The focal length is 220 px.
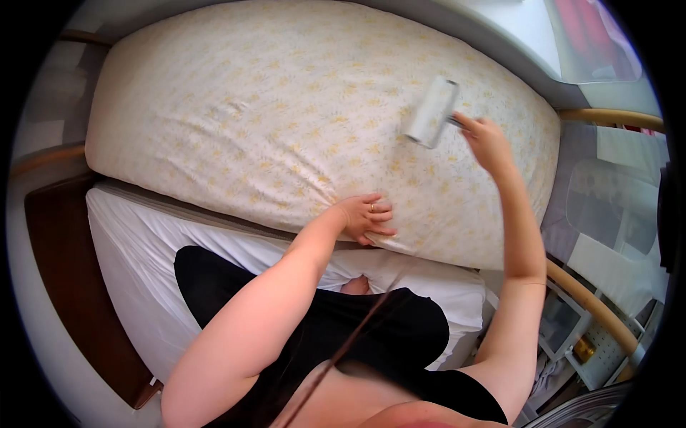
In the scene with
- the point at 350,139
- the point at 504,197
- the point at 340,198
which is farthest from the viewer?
the point at 340,198

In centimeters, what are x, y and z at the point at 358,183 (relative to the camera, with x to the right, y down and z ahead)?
(4.5, -8.7, 50.5)

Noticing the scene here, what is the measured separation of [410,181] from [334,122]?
221mm

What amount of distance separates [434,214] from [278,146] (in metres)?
0.415

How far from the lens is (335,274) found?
2.150 ft

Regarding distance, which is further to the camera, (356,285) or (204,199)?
(356,285)

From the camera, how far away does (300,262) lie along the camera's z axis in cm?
29.5

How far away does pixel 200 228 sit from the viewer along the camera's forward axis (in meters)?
0.591

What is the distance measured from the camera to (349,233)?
1.749ft

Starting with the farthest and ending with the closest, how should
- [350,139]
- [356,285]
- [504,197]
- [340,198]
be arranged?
1. [356,285]
2. [340,198]
3. [350,139]
4. [504,197]

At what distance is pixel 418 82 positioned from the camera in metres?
0.418

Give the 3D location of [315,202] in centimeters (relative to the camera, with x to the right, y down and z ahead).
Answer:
(-5.6, -4.4, 52.2)

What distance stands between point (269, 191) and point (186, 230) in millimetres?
353

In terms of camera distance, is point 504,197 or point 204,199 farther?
point 204,199

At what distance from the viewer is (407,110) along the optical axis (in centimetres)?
44.1

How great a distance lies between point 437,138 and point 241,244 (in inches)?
22.91

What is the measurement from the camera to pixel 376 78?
418 millimetres

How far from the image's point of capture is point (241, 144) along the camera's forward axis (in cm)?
46.6

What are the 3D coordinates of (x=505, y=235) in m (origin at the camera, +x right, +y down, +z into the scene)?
(0.303, 0.027, 0.312)

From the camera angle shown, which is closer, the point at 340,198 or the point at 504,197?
the point at 504,197

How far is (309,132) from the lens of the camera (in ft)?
1.521

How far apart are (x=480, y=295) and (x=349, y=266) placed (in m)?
0.523

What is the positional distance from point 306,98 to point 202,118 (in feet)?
0.928
